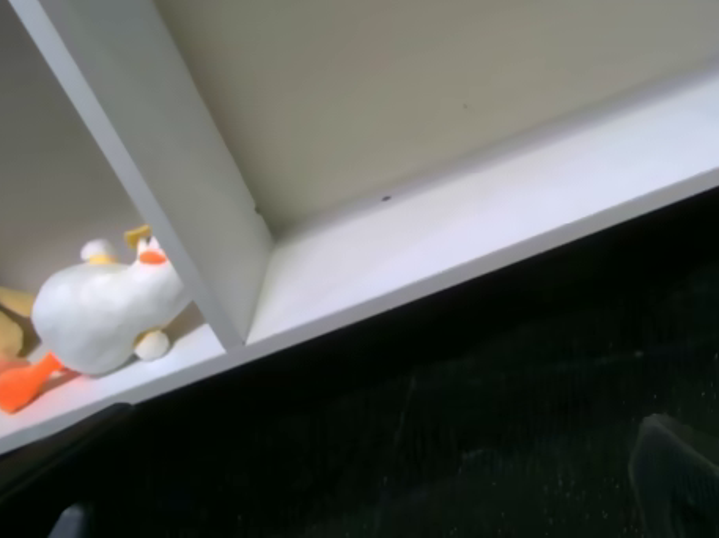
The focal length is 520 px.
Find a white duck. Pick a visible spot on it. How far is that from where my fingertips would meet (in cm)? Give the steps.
Where the fingertips would meet: at (390, 418), depth ~ 9.9 cm
White duck: at (106, 301), depth ~ 33.9 cm
Forward = object depth - fingertip depth = 33.9 - 9.9 = 24.0 cm
Right of the fingertips ~ -18.7 cm
Down from the fingertips ~ -0.3 cm
Straight-line distance = sqrt(forward**2 + right**2 + down**2) = sqrt(24.0**2 + (-18.7)**2 + (-0.3)**2) = 30.4 cm
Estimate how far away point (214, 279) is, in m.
0.314
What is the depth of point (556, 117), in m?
0.461
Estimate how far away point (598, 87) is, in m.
0.452
